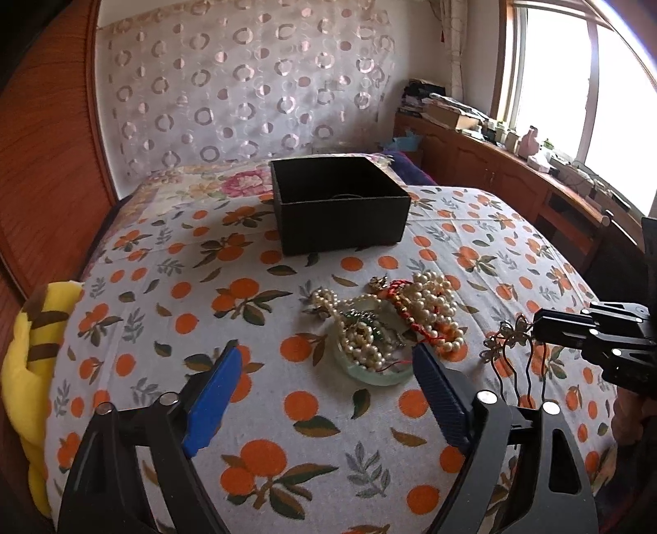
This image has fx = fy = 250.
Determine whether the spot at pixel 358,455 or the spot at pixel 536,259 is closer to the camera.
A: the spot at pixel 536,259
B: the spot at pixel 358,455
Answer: B
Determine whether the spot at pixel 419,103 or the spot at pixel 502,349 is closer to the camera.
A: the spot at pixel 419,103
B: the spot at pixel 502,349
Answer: B
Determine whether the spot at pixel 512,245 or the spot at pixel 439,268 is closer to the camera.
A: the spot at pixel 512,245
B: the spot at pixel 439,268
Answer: B
